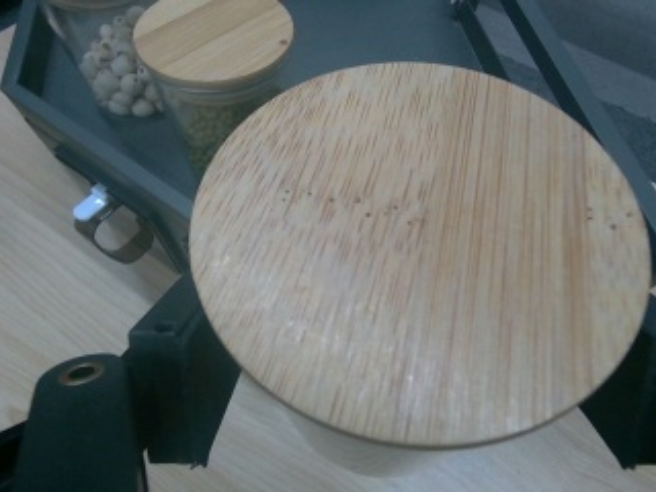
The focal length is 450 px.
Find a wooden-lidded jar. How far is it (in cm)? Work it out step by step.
Pixel: (214, 44)
Edges: (164, 93), (291, 30)
Span in pixels = sqrt((291 - 164)**2 + (93 - 30)**2) = 142 px
True span ~ 5.9 cm
Depth = focal length * true span / span in pixels = 450 * 5.9 / 142 = 18.7 cm
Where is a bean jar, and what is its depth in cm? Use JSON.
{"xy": [93, 25], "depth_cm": 21.5}
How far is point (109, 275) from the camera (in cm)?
34.4
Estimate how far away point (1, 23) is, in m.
1.367
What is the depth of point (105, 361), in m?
0.067
